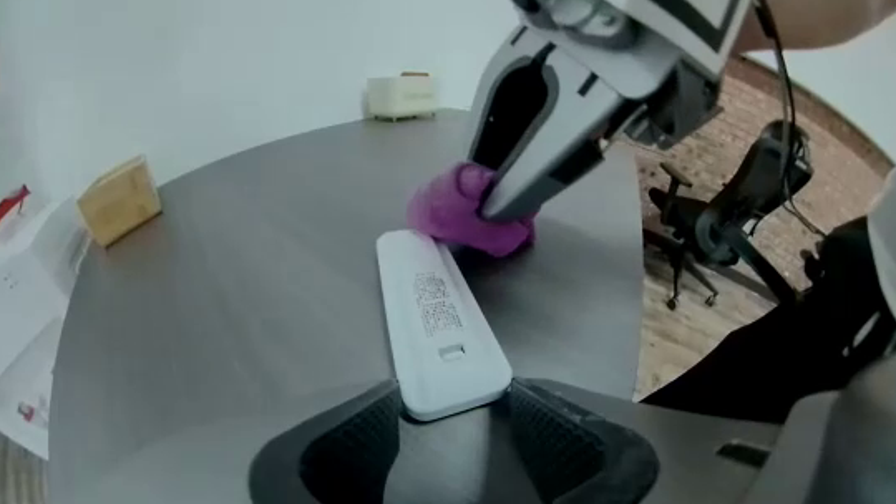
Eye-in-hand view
Confirm or deny: the white remote control is wider than 7 centimetres.
1) No
2) Yes
Answer: 1)
Depth check: which is nearer the camera, the white remote control or the purple cloth?
1) the purple cloth
2) the white remote control
Answer: 2)
What's the distance between the white remote control seen at (452, 367) and the purple cloth seen at (443, 211)?
1) 14 centimetres
2) 9 centimetres
Answer: 2)
